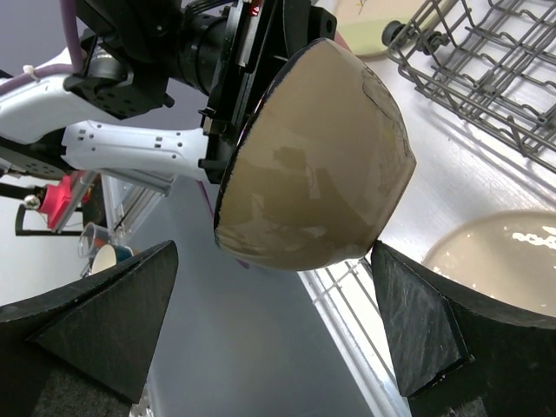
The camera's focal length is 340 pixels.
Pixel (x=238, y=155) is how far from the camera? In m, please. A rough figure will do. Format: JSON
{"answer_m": 0.12}

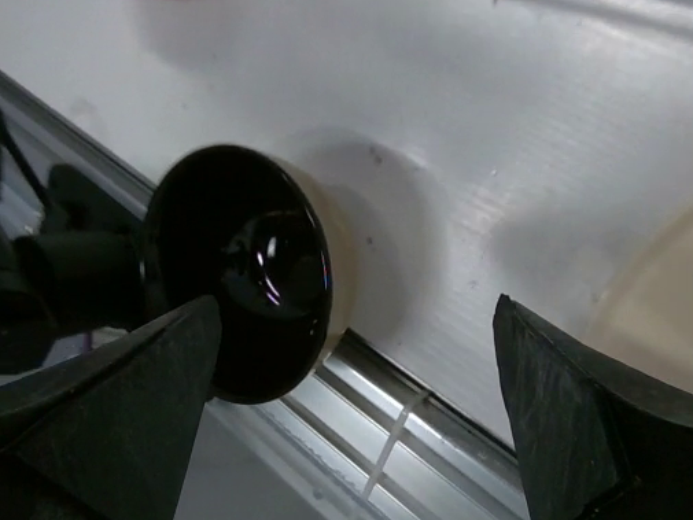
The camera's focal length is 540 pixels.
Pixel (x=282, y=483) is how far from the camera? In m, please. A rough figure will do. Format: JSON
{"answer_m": 0.31}

